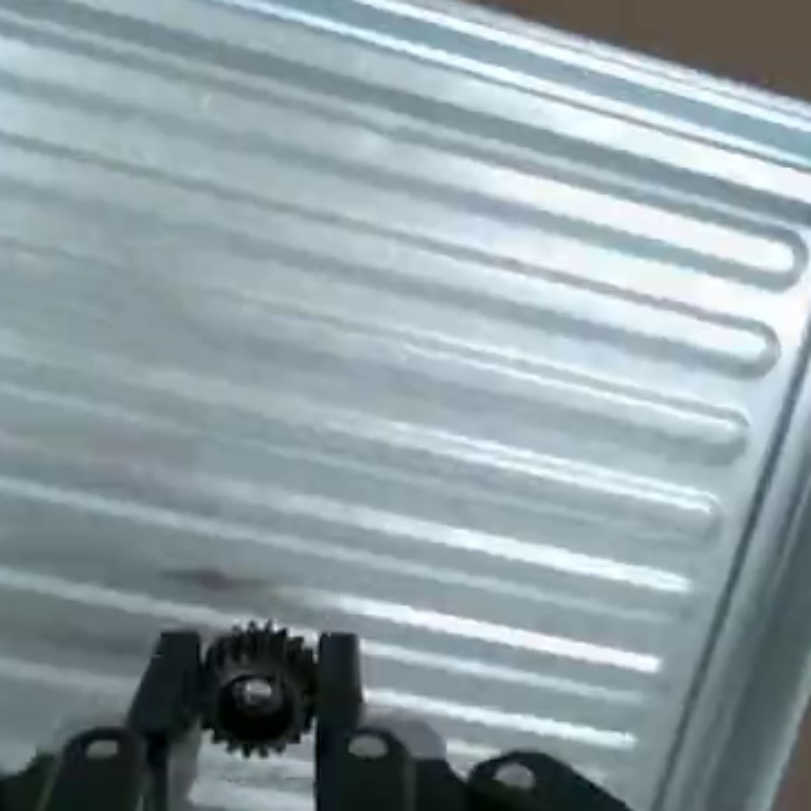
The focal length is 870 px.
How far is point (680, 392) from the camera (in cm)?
19.0
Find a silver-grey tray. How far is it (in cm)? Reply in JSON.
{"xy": [103, 275], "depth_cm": 17.5}
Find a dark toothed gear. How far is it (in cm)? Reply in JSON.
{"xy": [262, 671], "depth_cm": 14.8}
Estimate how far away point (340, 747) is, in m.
0.111
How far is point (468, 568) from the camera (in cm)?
19.2
